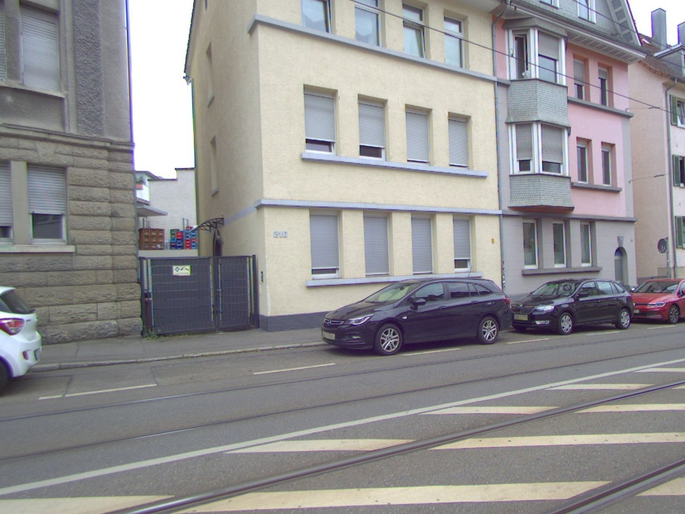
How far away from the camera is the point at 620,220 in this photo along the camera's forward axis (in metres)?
19.3

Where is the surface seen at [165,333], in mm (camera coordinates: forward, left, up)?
(11409, 4360, -1817)

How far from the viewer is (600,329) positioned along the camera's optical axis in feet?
37.9

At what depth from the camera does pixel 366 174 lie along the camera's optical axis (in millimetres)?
13283

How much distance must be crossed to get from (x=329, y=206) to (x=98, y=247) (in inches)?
223

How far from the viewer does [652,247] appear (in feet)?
70.3

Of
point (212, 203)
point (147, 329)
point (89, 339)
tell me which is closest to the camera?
point (89, 339)

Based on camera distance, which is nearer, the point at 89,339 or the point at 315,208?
the point at 89,339

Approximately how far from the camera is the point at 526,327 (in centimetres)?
1247

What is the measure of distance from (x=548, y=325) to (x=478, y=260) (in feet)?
13.7

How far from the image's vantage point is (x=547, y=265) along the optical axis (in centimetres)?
1666

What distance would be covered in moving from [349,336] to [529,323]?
562 cm

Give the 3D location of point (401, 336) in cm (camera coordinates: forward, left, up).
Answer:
(894, -120, -154)

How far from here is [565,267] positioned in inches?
678

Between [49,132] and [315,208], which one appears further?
[315,208]

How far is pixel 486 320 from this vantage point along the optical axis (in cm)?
994

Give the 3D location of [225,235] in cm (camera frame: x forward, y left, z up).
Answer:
(1559, 396, 69)

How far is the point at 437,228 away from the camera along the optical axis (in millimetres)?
14416

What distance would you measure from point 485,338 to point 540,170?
28.0ft

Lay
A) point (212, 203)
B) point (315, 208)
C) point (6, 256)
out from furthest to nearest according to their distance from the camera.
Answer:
1. point (212, 203)
2. point (315, 208)
3. point (6, 256)

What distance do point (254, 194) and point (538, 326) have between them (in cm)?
870

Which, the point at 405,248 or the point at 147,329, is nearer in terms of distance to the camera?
the point at 147,329

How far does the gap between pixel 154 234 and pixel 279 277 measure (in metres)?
15.5
